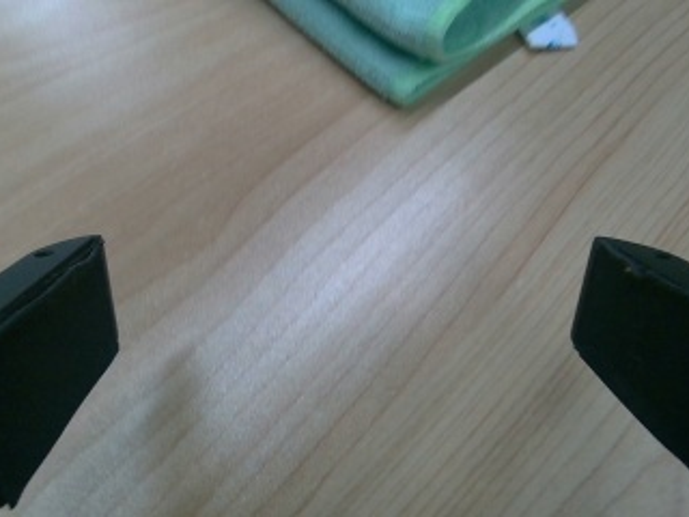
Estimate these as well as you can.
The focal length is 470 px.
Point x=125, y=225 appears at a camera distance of 0.13 m.
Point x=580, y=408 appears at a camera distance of 0.12 m.
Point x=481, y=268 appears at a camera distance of 0.14 m.
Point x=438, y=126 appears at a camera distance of 0.16 m.
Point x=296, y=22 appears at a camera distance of 0.18 m.
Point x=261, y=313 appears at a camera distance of 0.13 m.
